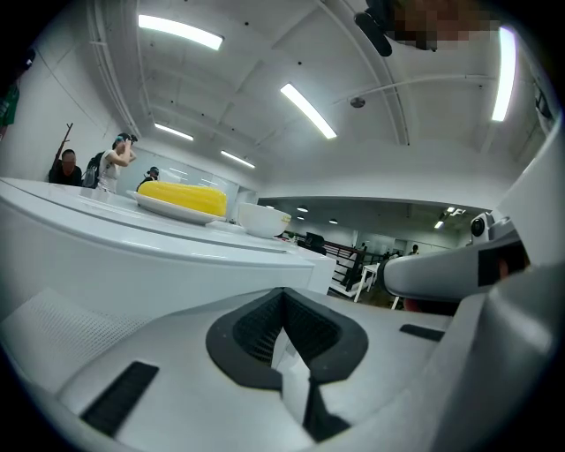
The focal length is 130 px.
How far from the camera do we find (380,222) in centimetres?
366.8

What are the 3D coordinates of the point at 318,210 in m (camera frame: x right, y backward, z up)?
(1.308, -4.726, 0.514)

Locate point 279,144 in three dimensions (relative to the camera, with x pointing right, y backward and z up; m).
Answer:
(-0.088, -3.846, 2.548)

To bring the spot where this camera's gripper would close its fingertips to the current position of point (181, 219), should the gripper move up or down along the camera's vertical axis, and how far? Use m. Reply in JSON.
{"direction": "up", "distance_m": 0.060}

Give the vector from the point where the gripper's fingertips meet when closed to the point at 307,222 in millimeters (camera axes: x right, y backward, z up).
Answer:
(970, -4946, 121)

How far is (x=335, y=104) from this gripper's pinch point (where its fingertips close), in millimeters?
3195

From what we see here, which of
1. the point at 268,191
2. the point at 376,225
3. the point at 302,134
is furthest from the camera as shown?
the point at 268,191

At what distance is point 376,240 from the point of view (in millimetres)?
3936

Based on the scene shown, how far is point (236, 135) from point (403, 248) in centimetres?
661.7

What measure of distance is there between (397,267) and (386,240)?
16.206 ft

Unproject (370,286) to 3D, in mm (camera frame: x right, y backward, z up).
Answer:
(2245, -2860, -1579)

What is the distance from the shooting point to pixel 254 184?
5.286 m

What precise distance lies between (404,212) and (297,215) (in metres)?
3.632

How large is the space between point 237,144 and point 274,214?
17.407 ft

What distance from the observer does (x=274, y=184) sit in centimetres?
476.4

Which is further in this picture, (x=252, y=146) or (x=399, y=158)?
(x=252, y=146)

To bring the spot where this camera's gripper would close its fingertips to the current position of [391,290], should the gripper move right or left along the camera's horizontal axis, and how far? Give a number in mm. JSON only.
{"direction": "right", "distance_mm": 63}

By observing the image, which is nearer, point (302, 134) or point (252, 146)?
point (302, 134)

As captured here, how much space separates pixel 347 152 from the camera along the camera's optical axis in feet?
9.493

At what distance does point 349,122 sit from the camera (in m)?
2.244

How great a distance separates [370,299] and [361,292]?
30.5 centimetres

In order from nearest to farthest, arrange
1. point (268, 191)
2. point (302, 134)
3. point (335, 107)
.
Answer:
point (335, 107) → point (302, 134) → point (268, 191)

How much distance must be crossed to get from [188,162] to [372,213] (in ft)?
21.132

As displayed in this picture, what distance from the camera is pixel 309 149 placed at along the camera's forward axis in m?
3.644

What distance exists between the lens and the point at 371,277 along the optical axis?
9.729 ft

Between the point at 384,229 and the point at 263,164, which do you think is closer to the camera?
the point at 384,229

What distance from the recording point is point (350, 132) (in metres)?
2.511
